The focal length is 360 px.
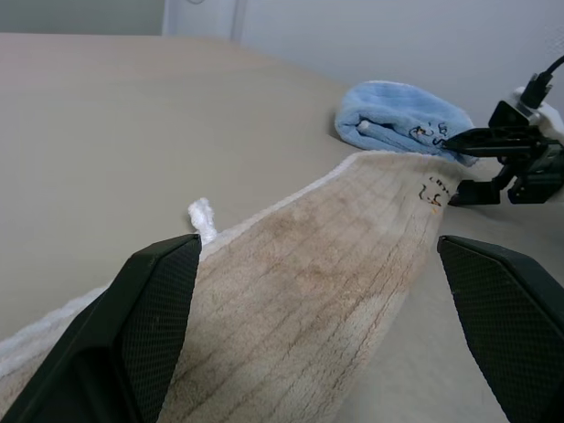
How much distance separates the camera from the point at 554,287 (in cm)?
6.7

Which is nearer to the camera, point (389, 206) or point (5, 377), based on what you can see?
point (5, 377)

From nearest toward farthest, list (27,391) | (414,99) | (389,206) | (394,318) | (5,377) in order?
(27,391), (5,377), (394,318), (389,206), (414,99)

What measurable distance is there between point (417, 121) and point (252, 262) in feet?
1.051

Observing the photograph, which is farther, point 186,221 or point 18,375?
point 186,221

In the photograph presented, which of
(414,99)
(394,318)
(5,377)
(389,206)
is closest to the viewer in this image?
(5,377)

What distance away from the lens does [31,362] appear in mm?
142

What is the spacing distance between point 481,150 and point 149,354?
1.113 ft

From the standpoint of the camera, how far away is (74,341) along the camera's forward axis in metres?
0.058

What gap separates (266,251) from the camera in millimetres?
220

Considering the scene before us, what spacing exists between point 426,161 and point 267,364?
0.326 metres

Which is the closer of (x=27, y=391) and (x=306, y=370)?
(x=27, y=391)

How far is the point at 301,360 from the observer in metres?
0.162

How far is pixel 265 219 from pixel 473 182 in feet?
0.802

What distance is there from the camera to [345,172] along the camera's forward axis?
1.126 feet

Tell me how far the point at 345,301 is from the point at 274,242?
0.058 m

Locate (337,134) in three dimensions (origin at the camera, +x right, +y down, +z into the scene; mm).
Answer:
(73, -99, 469)

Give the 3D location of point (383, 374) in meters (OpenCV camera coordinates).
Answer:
(0.051, 0.082, 0.178)

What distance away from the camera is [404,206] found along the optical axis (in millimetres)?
316

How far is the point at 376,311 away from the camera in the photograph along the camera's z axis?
0.658 feet

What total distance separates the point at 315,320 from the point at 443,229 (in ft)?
0.602

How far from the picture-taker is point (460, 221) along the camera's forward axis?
0.336m

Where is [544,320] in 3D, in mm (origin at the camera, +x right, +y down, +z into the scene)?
(46, 19, 62)
